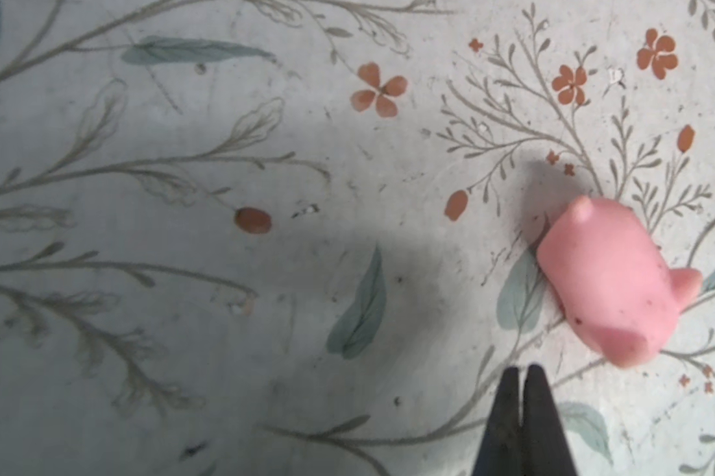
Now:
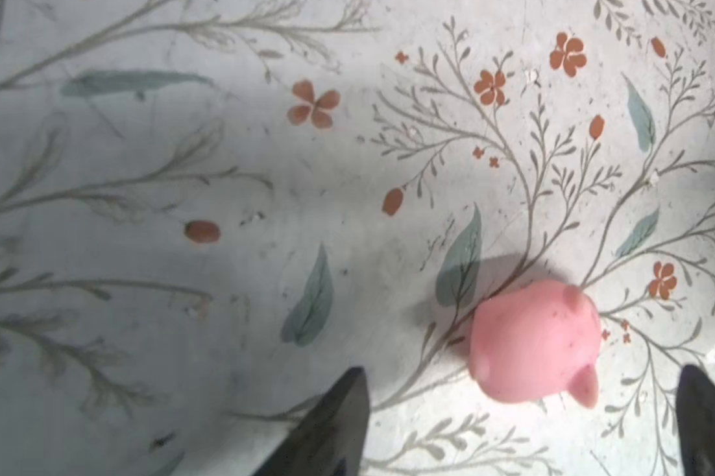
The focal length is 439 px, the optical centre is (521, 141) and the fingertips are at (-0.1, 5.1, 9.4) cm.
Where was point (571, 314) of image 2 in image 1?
[647, 353]
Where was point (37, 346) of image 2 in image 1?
[76, 330]
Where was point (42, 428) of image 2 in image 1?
[73, 421]
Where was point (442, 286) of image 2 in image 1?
[503, 306]
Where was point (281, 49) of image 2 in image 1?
[349, 27]
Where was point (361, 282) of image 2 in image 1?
[416, 292]
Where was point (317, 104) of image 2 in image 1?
[383, 90]
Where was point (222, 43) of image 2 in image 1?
[288, 17]
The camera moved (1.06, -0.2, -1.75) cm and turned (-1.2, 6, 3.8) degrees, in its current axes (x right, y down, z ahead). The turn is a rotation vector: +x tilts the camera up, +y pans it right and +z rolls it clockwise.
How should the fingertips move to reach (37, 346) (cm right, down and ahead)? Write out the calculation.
Same point in image 1: (76, 330)
Lens distortion: small
Without the rotation = (76, 330) rotated by (1.2, -6, -3.8) degrees = (-7, 375)
Parallax in x = -7 - 37 = -44 px
Pixels from centre = -7 - 521 = -528 px
Depth = (focal length * move right - pixels from centre * move ahead) / parallax = (439 * 1.06 - (-528) * (-1.75)) / (-44) = (465.34 - 924) / (-44) = -458.66 / (-44) = 10.4 cm
Right of the camera: about -11.6 cm
Down from the camera: about 4.6 cm
From the fingertips = (right, down, depth) - fingertips = (-11.6, 4.6, 10.4) - (-0.1, 5.1, 9.4) = (-11.5, -0.5, 1.0) cm
If I closed now, would that point be between the fingertips? no
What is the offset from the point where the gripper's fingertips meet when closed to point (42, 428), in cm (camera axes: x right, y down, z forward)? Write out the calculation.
Same point in image 1: (73, 421)
Lens distortion: small
Without the rotation = (73, 421) rotated by (1.2, -6, -3.8) degrees = (-2, 475)
Parallax in y = 475 - 428 = 47 px
Pixels from centre = 475 - 141 = 334 px
Depth = (focal length * move down - pixels from centre * move ahead) / parallax = (439 * (-0.2) - 334 * (-1.75)) / 47 = (-87.8 - (-584.5)) / 47 = 496.7 / 47 = 10.6 cm
Right of the camera: about -11.6 cm
Down from the camera: about 6.5 cm
From the fingertips = (right, down, depth) - fingertips = (-11.6, 6.5, 10.6) - (-0.1, 5.1, 9.4) = (-11.5, 1.4, 1.2) cm
If I closed now, would that point be between the fingertips? no
